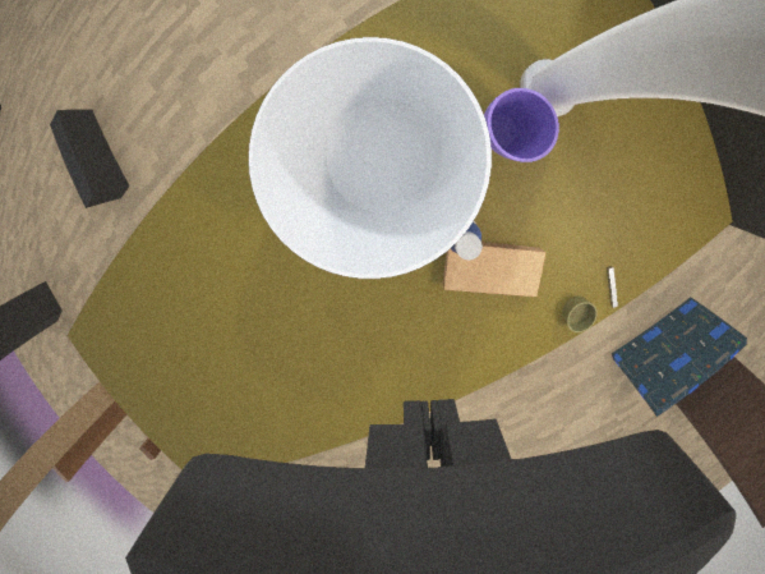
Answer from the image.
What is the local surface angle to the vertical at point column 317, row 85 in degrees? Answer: 7
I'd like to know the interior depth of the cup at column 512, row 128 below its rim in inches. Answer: 5
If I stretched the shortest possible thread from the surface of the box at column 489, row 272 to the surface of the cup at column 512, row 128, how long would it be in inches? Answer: 5
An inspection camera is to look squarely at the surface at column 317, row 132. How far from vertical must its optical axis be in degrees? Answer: 76
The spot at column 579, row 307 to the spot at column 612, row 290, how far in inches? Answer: 3
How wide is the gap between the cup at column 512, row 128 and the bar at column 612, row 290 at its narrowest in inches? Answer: 11
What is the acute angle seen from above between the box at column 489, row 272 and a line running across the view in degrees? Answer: 3
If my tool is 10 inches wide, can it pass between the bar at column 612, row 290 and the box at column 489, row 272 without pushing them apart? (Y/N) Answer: N
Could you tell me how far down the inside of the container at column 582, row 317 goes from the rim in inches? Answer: 1
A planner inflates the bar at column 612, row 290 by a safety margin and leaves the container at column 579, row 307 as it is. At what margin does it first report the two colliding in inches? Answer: 2
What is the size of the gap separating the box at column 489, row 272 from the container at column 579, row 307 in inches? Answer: 3
